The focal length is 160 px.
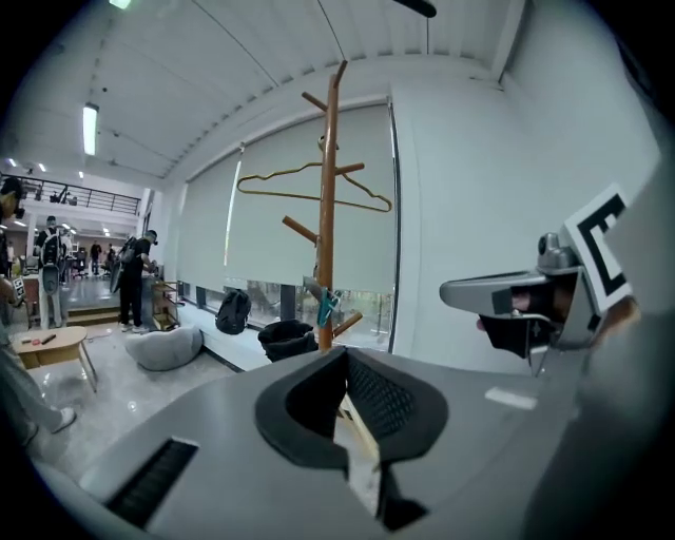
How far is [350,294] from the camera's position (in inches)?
48.65

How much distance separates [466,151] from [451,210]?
0.418 meters

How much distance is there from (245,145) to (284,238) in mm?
1492

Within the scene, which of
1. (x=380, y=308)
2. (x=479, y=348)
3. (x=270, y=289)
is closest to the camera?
(x=479, y=348)

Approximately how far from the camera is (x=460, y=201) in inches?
27.50

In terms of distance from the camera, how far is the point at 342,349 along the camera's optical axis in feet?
0.333

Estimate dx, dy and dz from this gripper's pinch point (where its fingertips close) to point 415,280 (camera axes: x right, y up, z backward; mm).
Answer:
(390, -3, -682)

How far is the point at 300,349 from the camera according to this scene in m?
0.956

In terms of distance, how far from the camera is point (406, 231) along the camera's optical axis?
0.802m

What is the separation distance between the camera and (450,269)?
0.729 meters

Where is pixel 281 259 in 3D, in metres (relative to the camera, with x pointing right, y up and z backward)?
(-0.488, 0.079, -1.287)

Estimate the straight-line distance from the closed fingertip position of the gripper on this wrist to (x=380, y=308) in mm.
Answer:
1100

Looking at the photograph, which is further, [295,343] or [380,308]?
[380,308]

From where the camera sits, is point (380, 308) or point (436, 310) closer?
point (436, 310)

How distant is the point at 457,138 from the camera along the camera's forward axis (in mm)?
671

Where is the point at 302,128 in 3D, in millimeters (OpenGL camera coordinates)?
(-366, 1393, -1243)

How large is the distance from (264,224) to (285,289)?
63.1 cm

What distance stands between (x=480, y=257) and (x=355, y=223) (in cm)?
78.2

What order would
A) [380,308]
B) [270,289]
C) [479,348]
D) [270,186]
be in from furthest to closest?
[270,289]
[270,186]
[380,308]
[479,348]

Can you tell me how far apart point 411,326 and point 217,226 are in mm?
2223

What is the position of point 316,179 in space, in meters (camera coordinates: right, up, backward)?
(-0.181, 0.721, -1.176)

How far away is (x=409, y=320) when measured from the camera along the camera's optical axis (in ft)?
2.633

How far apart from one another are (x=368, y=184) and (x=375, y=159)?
21.0 centimetres

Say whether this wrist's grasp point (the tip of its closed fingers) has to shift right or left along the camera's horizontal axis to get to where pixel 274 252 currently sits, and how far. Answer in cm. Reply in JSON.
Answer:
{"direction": "left", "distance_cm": 56.3}

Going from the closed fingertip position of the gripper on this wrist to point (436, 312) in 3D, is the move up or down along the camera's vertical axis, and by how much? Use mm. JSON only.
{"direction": "down", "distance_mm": 177}

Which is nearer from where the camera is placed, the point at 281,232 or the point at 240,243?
the point at 281,232

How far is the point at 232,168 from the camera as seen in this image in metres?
1.586
